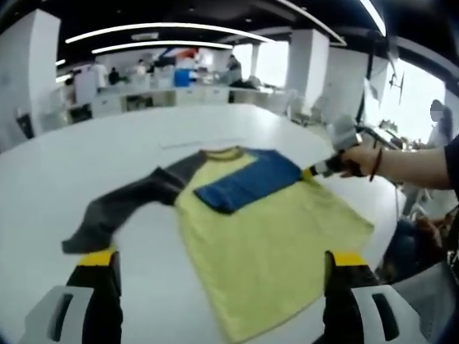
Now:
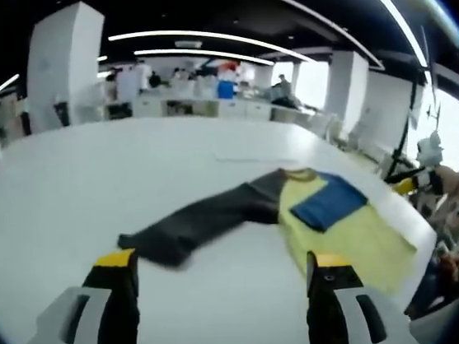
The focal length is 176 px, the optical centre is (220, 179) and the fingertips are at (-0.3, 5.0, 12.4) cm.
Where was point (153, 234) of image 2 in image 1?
[84, 231]
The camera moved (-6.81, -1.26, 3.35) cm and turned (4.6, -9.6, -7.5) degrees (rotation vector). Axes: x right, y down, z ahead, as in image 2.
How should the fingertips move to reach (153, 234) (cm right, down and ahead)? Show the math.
In image 1: (84, 231)
Lens distortion: too large to triangulate
Depth by eye ≈ 24.1 cm
Right of the camera ≈ -10.1 cm
Down from the camera ≈ 8.3 cm
From the fingertips = (right, down, depth) − fingertips = (-10.1, 8.3, 24.1) − (-0.3, 5.0, 12.4) = (-9.8, 3.3, 11.7) cm
Between the fingers? no
